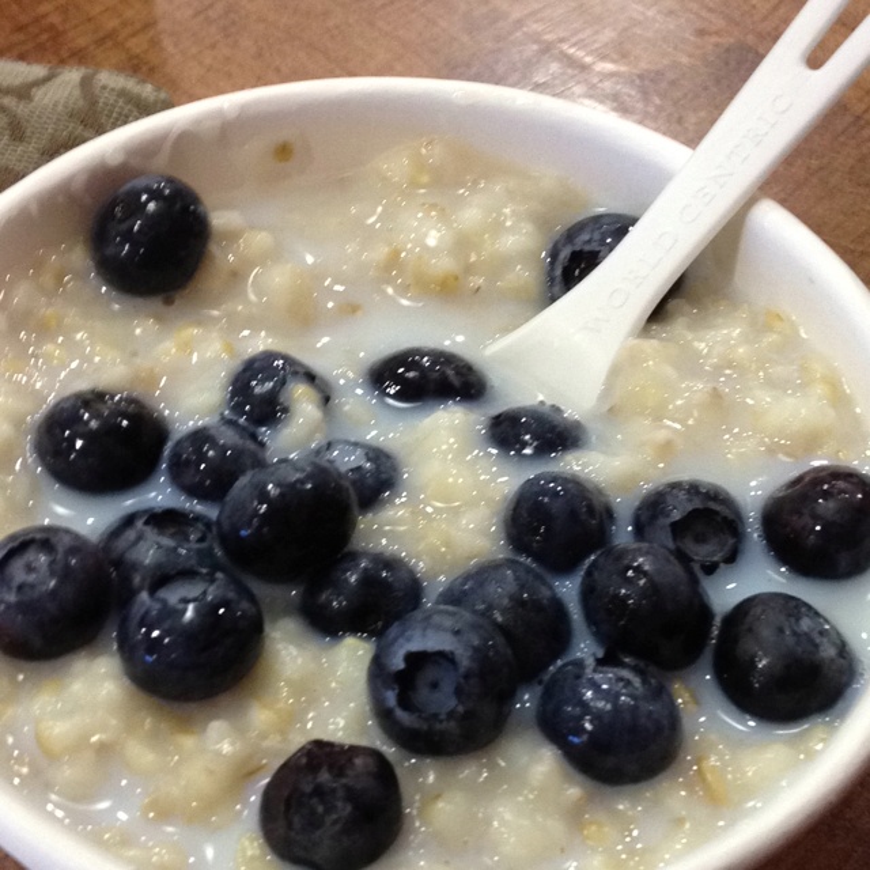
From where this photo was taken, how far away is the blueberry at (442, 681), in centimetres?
It's about 16.5cm away.
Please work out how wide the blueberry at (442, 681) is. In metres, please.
0.015m
